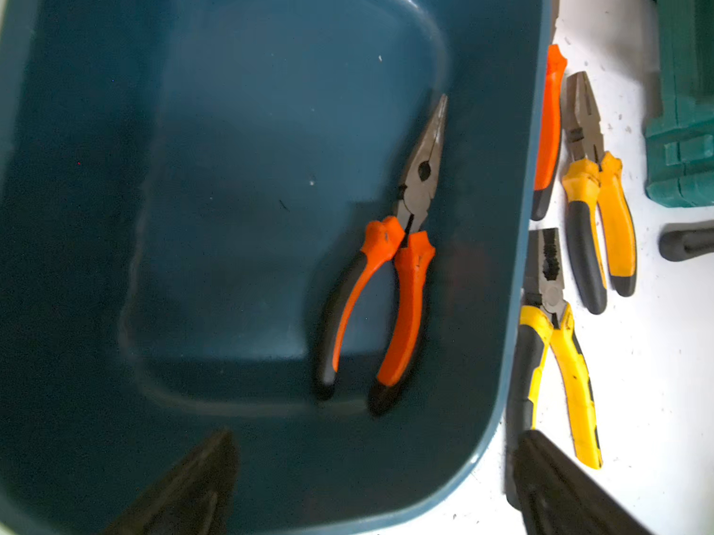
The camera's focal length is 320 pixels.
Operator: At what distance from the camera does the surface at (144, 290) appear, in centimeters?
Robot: 13.9
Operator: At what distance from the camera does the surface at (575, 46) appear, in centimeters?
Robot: 23.2
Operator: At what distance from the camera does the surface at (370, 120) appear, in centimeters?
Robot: 17.3
